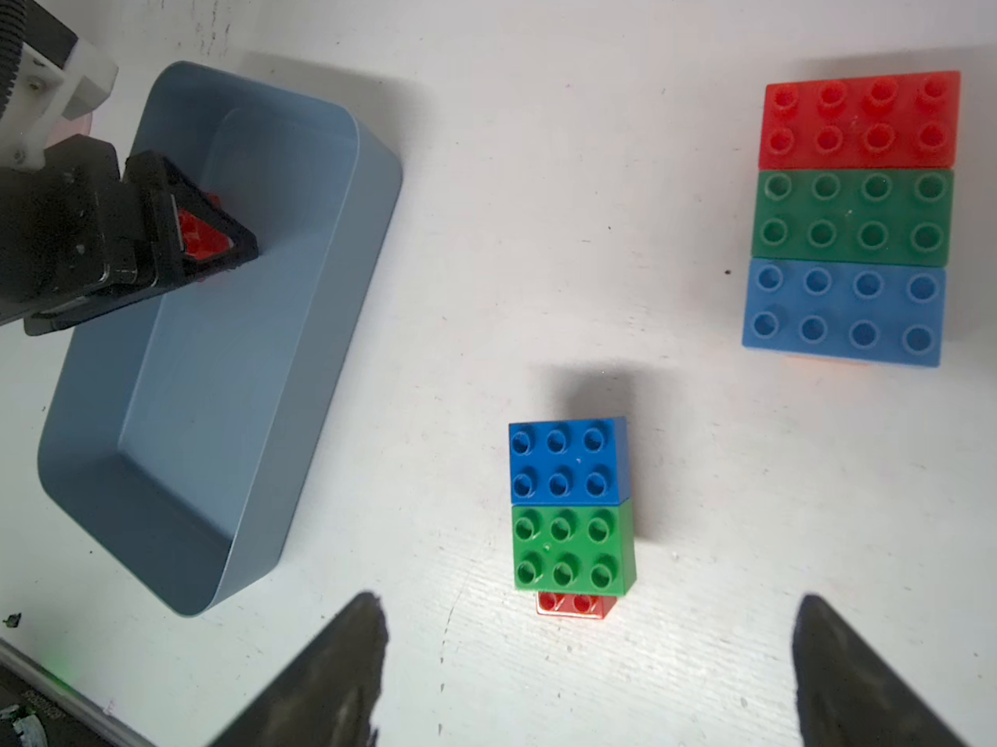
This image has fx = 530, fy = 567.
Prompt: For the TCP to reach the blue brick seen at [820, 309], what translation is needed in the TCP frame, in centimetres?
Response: right 8.6 cm, up 0.9 cm, forward 10.8 cm

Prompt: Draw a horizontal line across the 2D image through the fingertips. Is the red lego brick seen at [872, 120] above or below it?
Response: above

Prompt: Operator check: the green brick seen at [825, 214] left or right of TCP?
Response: right

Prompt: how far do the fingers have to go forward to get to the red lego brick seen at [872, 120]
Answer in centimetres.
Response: ~13.9 cm

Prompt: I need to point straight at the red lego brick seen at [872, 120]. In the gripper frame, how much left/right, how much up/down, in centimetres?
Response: right 10.5 cm, up 6.4 cm

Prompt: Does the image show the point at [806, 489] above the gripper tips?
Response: yes

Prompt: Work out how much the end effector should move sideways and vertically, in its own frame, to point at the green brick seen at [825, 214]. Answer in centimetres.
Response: right 8.9 cm, up 3.6 cm

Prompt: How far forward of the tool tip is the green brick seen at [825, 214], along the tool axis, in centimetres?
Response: ~12.5 cm

